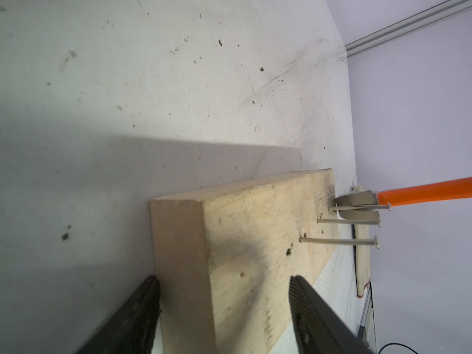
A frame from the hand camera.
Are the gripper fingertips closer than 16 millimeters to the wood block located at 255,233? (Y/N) N
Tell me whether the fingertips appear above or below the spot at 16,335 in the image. above
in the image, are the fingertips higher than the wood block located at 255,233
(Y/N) N
